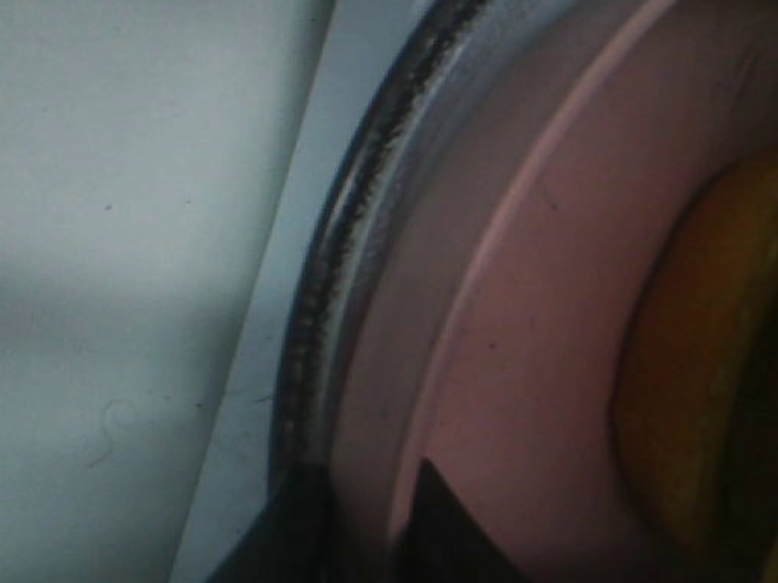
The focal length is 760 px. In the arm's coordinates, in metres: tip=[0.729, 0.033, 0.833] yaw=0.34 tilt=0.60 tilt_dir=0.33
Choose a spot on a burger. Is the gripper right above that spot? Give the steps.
Burger: at (696, 395)
Where the gripper would land: (237, 412)
Error right in the image ≈ 0.060 m
Error up in the image ≈ 0.012 m
Image right, in the arm's axes = (cos(yaw), sin(yaw)) = (cos(0.34), sin(0.34)) = (0.943, 0.333)
Image up, in the arm's axes = (-sin(yaw), cos(yaw)) = (-0.333, 0.943)
Move = error right × image right + error up × image up = 0.060 × (0.943, 0.333) + 0.012 × (-0.333, 0.943) = (0.053, 0.031) m
Goal = tip + move = (0.729, 0.033) + (0.053, 0.031) = (0.782, 0.064) m
Distance to move = √(0.053² + 0.031²) = 0.061 m
Lined up (within 0.02 m)? 0.061 ≥ 0.02, so no
